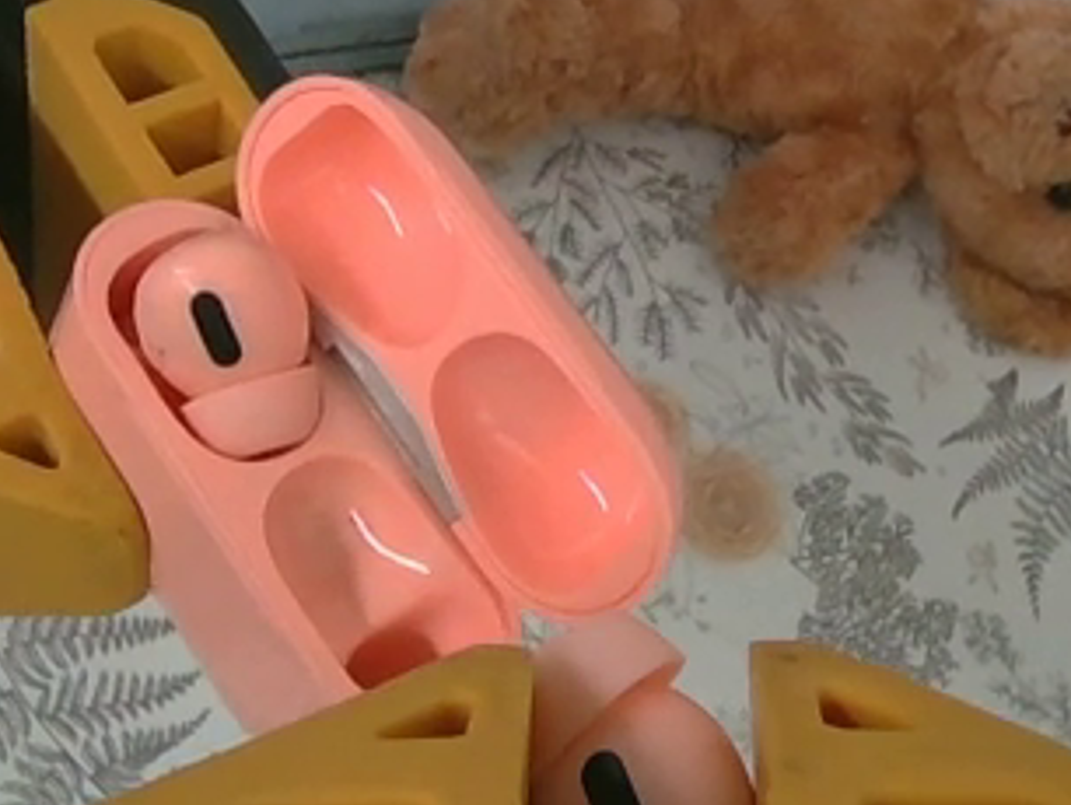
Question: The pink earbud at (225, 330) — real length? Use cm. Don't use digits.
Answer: two centimetres

